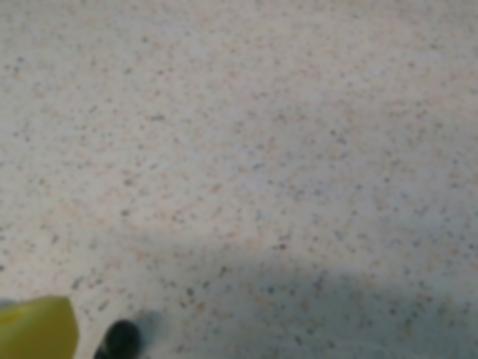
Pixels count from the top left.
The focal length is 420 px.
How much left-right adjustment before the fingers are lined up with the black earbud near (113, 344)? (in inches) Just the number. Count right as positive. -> -2
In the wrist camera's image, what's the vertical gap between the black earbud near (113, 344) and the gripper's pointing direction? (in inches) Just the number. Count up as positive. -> -2
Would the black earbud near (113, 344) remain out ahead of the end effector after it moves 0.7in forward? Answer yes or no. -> yes
